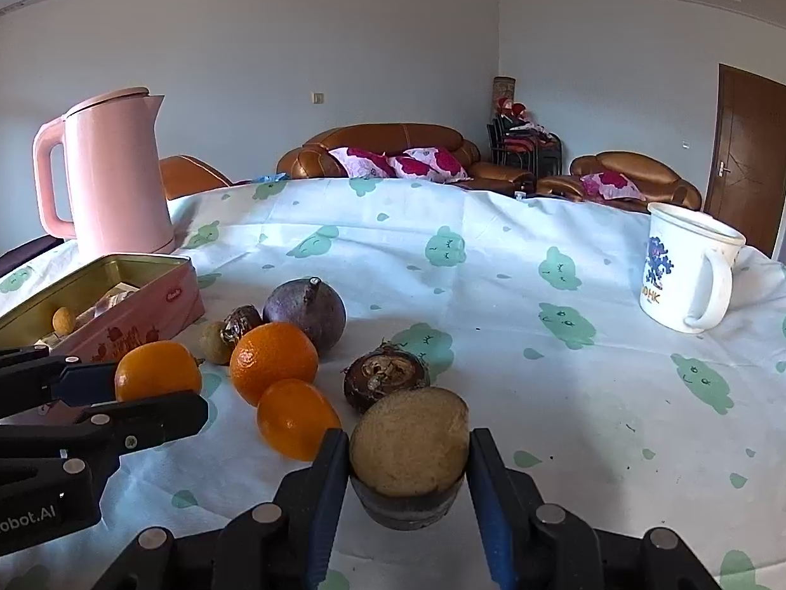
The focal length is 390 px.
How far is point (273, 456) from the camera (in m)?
0.173
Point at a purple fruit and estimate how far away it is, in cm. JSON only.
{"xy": [306, 303], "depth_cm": 21.5}
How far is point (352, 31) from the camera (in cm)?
243.8
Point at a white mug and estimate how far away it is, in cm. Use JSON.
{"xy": [691, 249], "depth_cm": 24.3}
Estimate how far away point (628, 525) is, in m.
0.136
